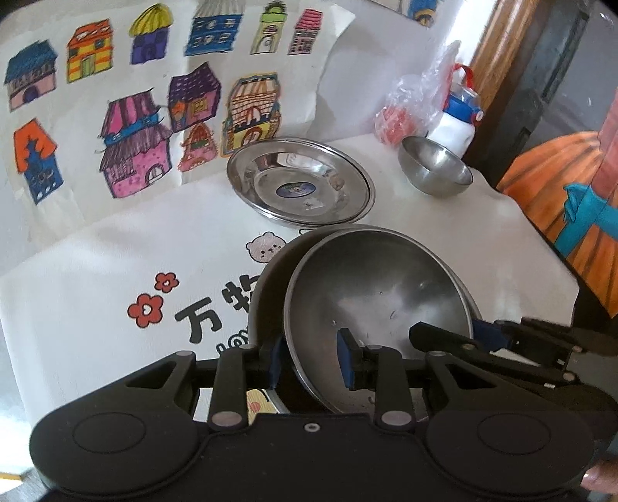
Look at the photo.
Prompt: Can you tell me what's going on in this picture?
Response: A black gripper reaches around a shiny metal bowl on a white tabletop with printed flowers and a bear, with more metal dishes, a bottle and colorful house drawings behind it.

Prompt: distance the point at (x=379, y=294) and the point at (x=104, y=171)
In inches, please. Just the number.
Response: 10.8

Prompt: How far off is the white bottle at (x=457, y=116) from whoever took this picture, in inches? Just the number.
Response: 16.2

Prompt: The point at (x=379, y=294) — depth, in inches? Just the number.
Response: 7.1

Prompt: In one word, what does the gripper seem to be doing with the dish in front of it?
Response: Grasping

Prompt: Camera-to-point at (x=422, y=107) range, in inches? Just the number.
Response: 15.2

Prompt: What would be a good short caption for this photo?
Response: Gripper holding a metal bowl

